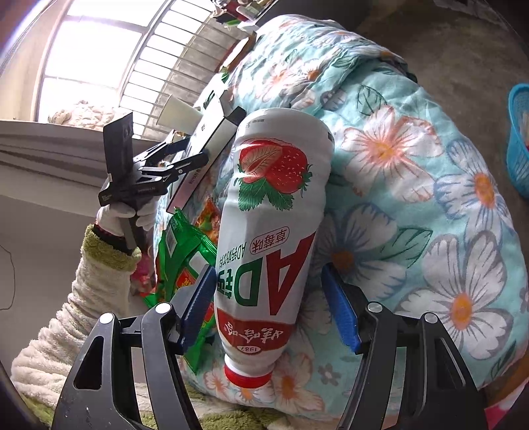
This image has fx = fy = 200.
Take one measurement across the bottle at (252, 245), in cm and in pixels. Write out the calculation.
True size ≈ 5.3 cm
Endpoints: (218, 240), (310, 255)
Size in pixels = √((310 − 218)² + (255 − 240)²) = 93 px
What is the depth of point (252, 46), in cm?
27.0
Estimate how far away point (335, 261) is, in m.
0.132
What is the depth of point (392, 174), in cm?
11.0
